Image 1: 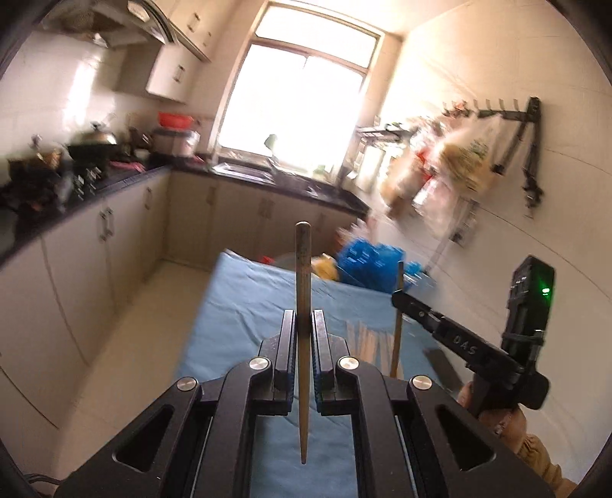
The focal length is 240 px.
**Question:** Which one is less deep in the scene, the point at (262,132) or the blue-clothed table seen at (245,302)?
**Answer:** It's the blue-clothed table seen at (245,302).

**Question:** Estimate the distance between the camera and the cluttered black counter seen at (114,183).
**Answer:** 30.0 in.

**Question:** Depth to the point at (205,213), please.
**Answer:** 60.5 in from the camera.

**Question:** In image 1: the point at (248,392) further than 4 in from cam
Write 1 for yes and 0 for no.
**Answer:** 0

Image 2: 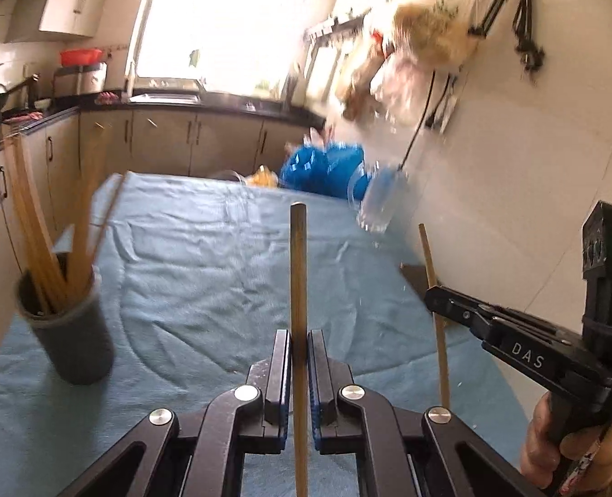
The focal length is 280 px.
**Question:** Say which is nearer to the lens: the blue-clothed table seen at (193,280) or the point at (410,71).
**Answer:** Pretty sure it's the blue-clothed table seen at (193,280).

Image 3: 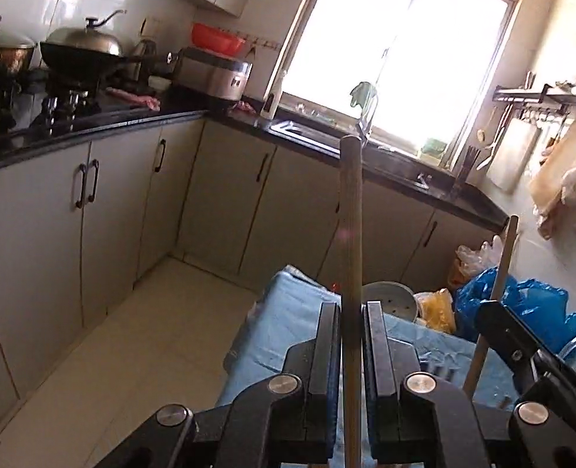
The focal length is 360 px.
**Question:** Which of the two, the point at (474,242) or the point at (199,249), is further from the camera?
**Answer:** Looks like the point at (199,249).

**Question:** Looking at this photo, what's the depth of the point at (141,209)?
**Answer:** The point at (141,209) sits about 51.0 in away.

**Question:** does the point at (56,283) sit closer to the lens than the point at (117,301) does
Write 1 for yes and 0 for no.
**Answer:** 1

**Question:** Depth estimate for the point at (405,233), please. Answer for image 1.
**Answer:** 45.6 in from the camera.

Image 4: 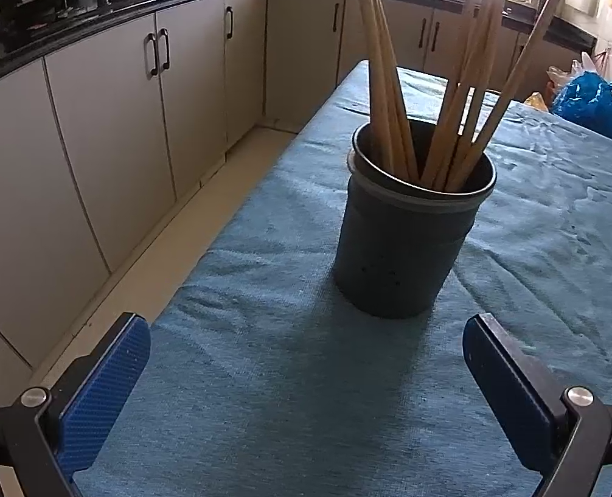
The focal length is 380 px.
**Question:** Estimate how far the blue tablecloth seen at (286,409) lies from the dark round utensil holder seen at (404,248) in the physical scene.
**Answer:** Around 4.1 in, point to point.

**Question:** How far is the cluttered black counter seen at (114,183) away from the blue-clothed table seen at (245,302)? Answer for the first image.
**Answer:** approx 33.7 in

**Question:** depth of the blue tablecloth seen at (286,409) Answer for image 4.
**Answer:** 7.2 in from the camera.

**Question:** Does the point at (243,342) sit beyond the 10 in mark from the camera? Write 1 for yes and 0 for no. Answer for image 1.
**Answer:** 1

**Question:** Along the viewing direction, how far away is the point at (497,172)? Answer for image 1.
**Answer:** Its depth is about 22.4 in.

